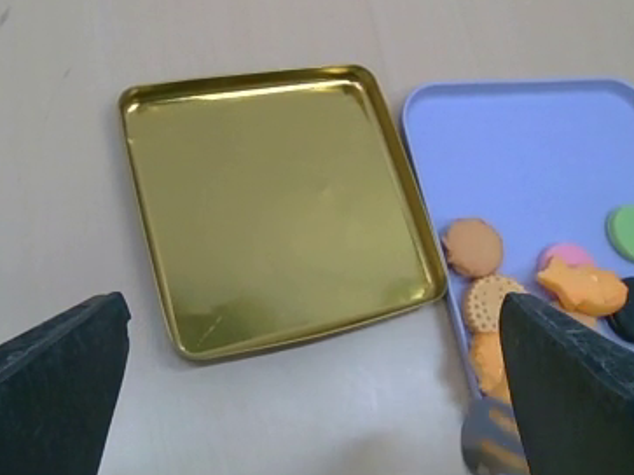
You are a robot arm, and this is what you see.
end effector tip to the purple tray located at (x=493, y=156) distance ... 0.367 m.
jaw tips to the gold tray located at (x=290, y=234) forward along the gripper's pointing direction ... 0.184 m.
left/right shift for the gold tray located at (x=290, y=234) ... Left: 0.024 m.
